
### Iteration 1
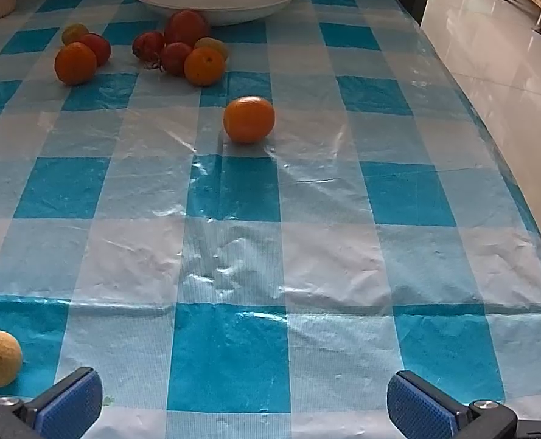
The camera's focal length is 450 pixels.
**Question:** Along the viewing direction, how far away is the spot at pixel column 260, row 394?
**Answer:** Approx. 7.6 inches

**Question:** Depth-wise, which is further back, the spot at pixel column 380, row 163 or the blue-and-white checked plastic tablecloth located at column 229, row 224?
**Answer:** The spot at pixel column 380, row 163

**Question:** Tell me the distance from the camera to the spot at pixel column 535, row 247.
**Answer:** Approx. 10.5 inches


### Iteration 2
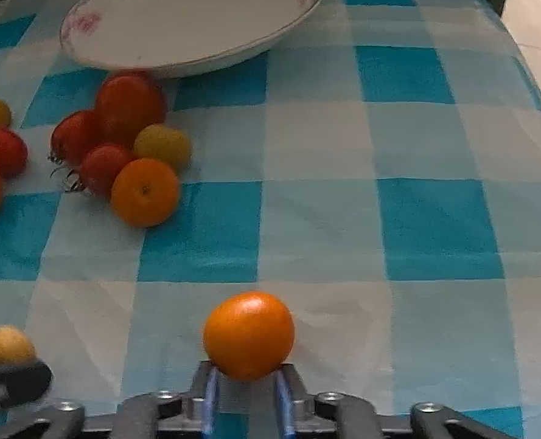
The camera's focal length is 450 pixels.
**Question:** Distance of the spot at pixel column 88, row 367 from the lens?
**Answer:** Approx. 7.0 inches

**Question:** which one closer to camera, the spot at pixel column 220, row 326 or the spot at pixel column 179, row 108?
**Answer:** The spot at pixel column 220, row 326


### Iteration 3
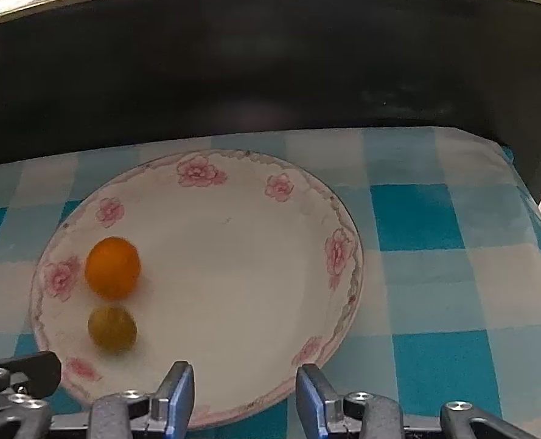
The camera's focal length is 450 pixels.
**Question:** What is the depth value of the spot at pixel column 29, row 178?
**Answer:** Approx. 13.6 inches

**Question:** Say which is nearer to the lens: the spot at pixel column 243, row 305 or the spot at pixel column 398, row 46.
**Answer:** The spot at pixel column 243, row 305

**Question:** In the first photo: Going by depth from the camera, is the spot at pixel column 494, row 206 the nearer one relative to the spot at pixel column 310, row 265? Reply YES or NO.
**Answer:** NO

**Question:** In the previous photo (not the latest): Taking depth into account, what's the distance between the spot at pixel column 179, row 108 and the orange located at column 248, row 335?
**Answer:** Approx. 6.8 inches

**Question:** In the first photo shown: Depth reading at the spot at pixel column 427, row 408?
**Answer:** Approx. 4.0 inches

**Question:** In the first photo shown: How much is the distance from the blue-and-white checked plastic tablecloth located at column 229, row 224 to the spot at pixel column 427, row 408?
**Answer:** Approx. 7.0 inches

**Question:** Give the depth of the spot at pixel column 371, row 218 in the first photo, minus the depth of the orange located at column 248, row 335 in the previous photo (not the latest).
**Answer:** 5.4 inches

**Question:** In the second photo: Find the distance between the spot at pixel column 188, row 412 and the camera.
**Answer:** Approx. 3.9 inches

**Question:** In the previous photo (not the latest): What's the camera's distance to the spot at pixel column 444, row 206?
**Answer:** Approx. 8.3 inches

